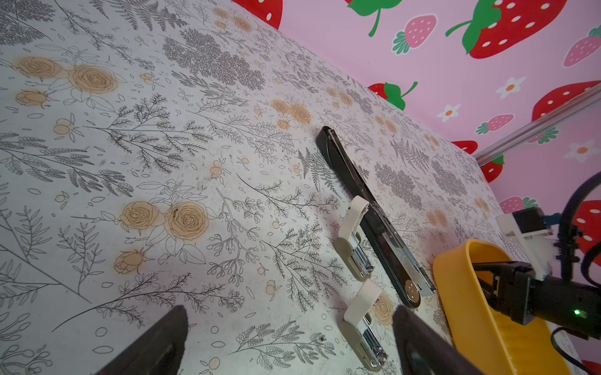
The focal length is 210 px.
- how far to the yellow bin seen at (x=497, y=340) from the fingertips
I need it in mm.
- Roughly 322 mm.
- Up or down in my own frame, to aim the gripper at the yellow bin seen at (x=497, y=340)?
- Down.
